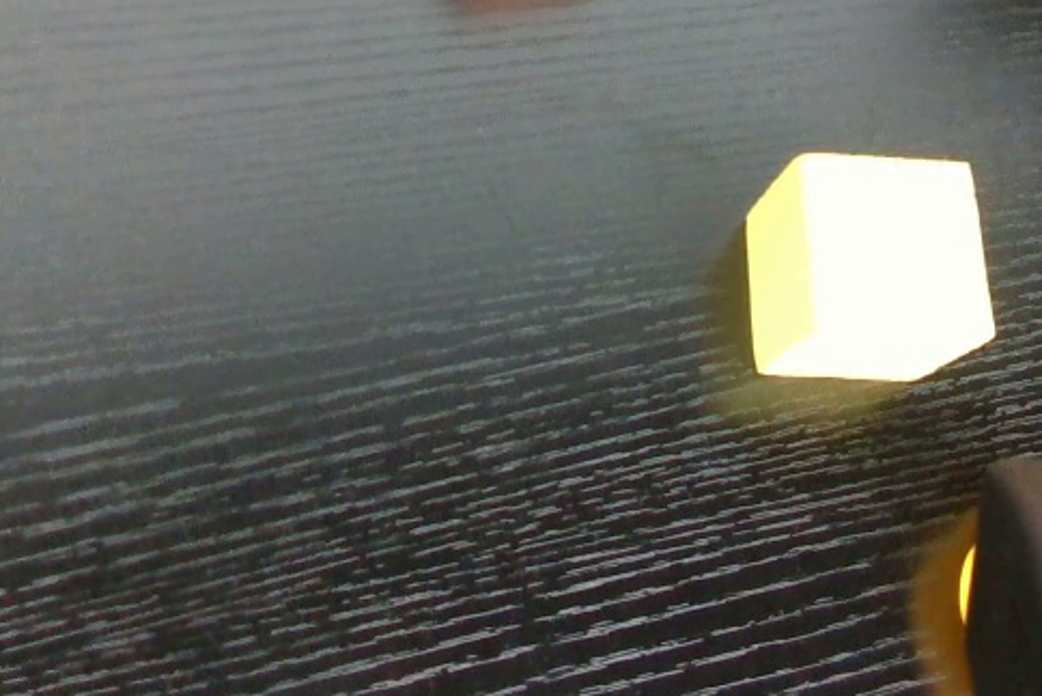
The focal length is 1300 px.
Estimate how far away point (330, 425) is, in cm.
25.8
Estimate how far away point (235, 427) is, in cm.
25.5
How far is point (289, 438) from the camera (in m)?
0.256
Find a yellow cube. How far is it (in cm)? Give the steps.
Position in the image: (866, 242)
Edges: (750, 267), (984, 267)
Apparent span = 984 − 750 = 234 px
Actual span ≈ 4.9 cm
Distance from the camera = focal length × actual span ÷ apparent span = 1300 × 4.9 ÷ 234 = 27.2 cm
